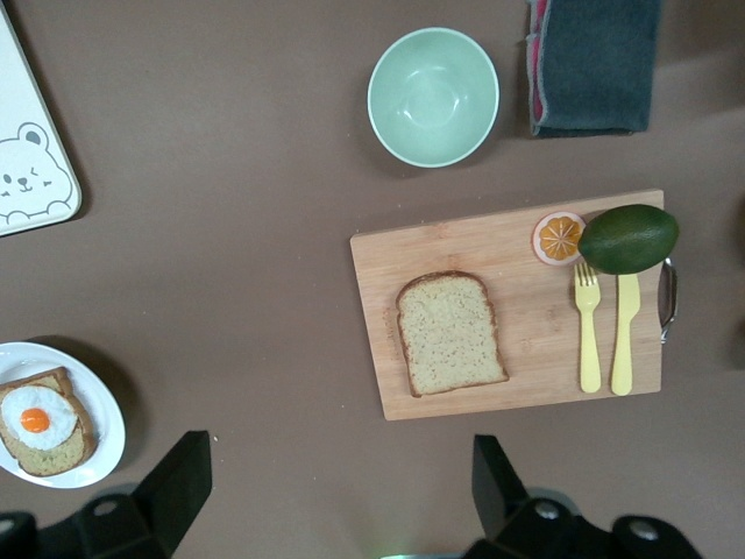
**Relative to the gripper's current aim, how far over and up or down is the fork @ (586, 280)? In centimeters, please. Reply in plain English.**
Lining the jaws up with the fork @ (586, 280) requires a translation of 24.0 cm right and 2.4 cm up.

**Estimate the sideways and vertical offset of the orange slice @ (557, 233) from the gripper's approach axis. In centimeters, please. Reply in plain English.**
To center the orange slice @ (557, 233) on the tool axis, the gripper moves 20.5 cm right and 7.4 cm up.

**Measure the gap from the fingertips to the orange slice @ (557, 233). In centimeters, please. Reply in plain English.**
Right now, the orange slice @ (557, 233) is 38.5 cm from the gripper tips.

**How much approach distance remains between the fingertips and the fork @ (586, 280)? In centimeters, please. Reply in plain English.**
Along where the gripper points, the separation between its tips and the fork @ (586, 280) is 32.0 cm.

